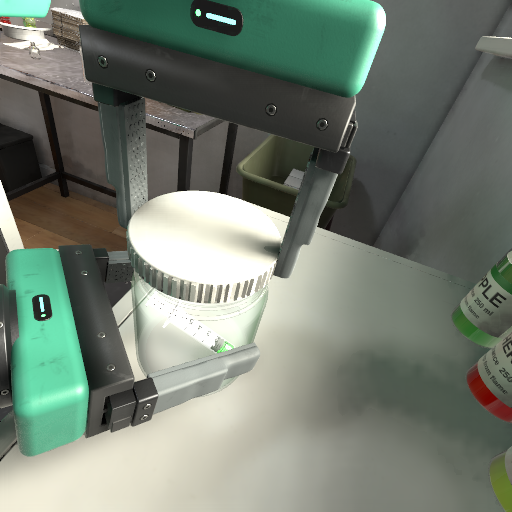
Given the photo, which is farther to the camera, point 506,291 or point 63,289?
point 506,291

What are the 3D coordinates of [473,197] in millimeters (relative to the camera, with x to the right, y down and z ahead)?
(447, -120, 639)

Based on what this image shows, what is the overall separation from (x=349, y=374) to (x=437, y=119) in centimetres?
107.7

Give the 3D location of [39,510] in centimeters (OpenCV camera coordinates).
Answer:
(-12.1, 14.2, 17.4)

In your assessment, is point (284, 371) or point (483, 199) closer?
point (284, 371)

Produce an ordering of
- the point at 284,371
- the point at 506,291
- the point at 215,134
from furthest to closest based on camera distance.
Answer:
the point at 215,134
the point at 506,291
the point at 284,371

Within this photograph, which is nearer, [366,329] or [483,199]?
[366,329]

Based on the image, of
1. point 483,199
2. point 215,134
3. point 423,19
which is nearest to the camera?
point 483,199

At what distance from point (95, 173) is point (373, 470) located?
180.6 cm

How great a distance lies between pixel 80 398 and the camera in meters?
0.140

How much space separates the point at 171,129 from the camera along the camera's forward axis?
2.697 ft

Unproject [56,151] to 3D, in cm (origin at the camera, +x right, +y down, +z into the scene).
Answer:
(-98.9, -51.8, 154.0)

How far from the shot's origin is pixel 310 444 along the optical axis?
229 millimetres

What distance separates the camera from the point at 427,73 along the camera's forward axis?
0.978m

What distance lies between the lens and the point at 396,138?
1.107m

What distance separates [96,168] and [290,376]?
1.707 meters

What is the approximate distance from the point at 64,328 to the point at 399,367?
283 millimetres

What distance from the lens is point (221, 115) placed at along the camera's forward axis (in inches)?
5.01

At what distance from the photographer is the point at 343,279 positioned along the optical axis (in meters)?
0.382

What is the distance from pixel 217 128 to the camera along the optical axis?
4.255 ft

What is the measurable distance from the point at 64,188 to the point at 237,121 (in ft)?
6.158

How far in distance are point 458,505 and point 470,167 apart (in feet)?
2.313

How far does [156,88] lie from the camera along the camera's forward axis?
127 mm
